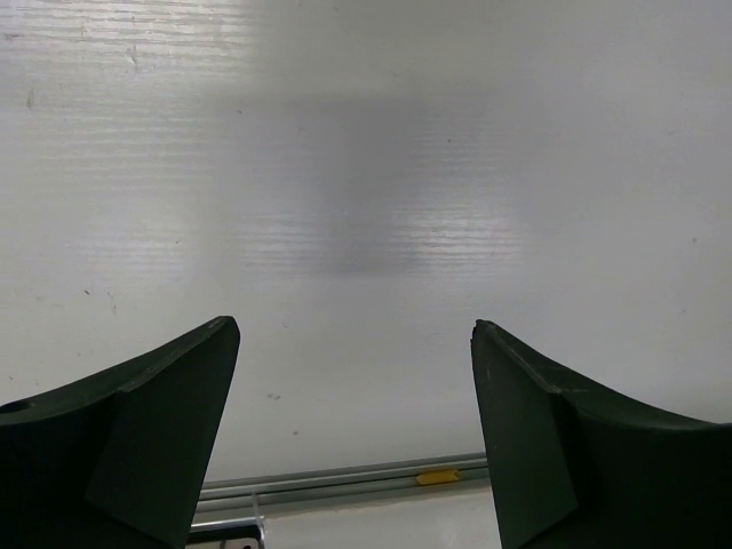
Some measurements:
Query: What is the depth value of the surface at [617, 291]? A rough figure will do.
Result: About 31 centimeters.
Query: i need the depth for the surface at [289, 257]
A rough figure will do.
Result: I'd estimate 26 centimeters.
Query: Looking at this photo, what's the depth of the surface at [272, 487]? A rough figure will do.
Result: Estimated at 36 centimeters.
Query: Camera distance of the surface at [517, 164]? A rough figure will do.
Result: Maybe 25 centimeters.
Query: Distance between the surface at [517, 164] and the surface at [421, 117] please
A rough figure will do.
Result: roughly 6 centimeters
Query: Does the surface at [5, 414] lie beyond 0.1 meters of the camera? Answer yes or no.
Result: no
